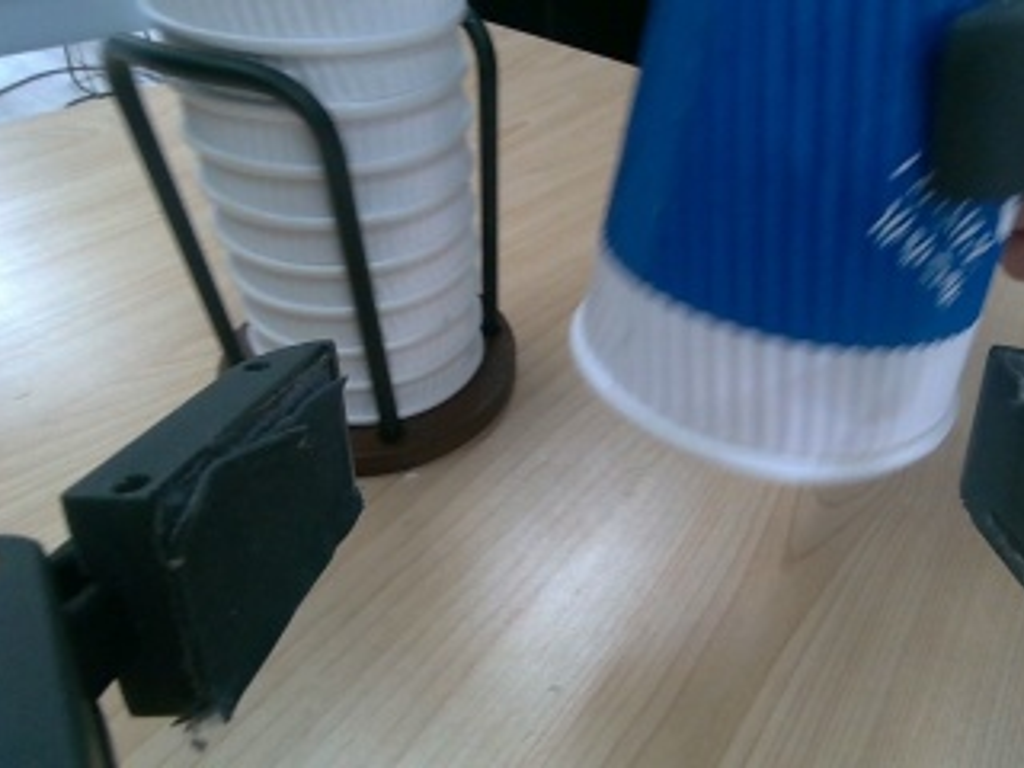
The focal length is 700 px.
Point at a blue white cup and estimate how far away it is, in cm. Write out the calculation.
Location: (776, 321)
Endpoints: (617, 175), (993, 270)
Size in pixels = sqrt((993 - 617)^2 + (270 - 175)^2) = 388 px
True size ≈ 5.9 cm
Distance = focal length * true size / size in pixels = 700 * 5.9 / 388 = 10.6 cm
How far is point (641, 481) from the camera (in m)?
0.241
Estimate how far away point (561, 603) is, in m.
0.204
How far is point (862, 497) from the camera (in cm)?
24.4
